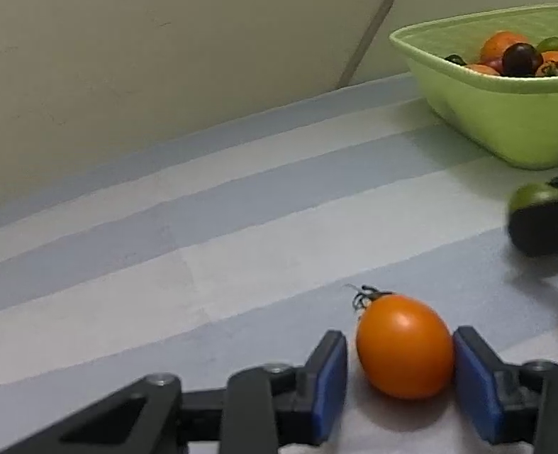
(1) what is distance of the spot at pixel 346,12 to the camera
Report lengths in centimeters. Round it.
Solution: 42 cm.
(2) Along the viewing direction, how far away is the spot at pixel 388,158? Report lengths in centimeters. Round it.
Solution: 30 cm.
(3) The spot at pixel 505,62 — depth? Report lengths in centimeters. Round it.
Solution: 29 cm.
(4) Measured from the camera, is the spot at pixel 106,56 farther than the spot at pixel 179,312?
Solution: Yes.
